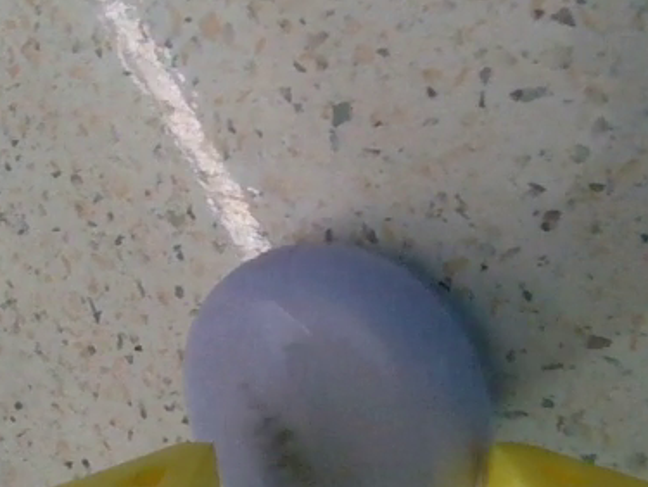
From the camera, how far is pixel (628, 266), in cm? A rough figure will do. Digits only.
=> 9
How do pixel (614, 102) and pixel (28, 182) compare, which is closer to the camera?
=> pixel (614, 102)
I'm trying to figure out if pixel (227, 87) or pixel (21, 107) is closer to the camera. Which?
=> pixel (227, 87)
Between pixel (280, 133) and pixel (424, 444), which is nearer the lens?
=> pixel (424, 444)
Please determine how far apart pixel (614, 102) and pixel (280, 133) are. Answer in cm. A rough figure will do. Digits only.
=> 5
